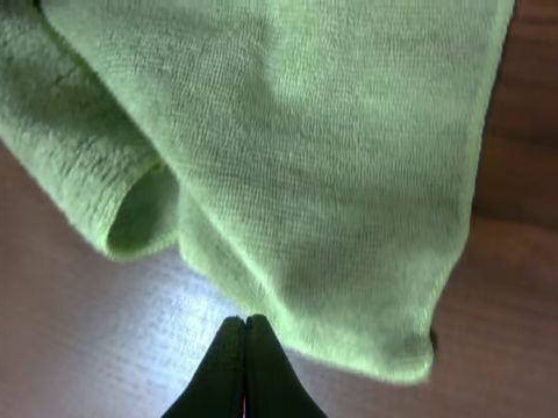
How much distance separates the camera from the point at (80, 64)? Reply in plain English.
The camera sees the point at (80, 64) at a depth of 5.2 in.
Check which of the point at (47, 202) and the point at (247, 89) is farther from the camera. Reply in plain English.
Of the point at (47, 202) and the point at (247, 89), the one farther from the camera is the point at (47, 202).
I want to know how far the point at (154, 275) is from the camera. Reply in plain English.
Seen from the camera, the point at (154, 275) lies at a depth of 6.3 in.
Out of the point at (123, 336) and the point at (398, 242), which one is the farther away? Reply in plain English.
Of the point at (123, 336) and the point at (398, 242), the one sitting further away is the point at (123, 336).
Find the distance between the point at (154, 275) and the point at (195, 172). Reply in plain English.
distance from the point at (154, 275) to the point at (195, 172) is roughly 2.2 in
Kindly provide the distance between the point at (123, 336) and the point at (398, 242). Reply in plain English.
In the real scene, the point at (123, 336) and the point at (398, 242) are separated by 4.9 in, point to point.
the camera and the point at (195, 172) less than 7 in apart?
yes
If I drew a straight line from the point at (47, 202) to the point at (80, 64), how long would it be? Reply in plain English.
The actual distance between the point at (47, 202) and the point at (80, 64) is close to 2.9 in.
